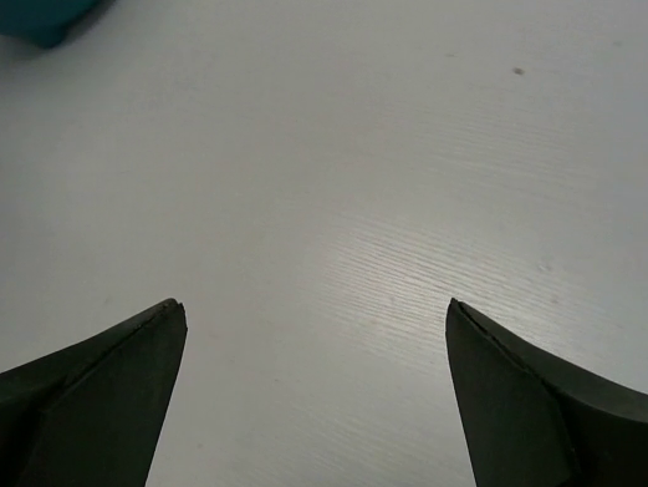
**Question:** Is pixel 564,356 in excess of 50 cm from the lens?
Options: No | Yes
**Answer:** No

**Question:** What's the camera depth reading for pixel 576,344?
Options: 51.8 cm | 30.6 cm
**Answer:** 30.6 cm

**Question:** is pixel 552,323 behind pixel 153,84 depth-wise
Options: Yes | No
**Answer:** No

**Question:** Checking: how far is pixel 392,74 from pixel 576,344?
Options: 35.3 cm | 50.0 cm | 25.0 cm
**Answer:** 25.0 cm

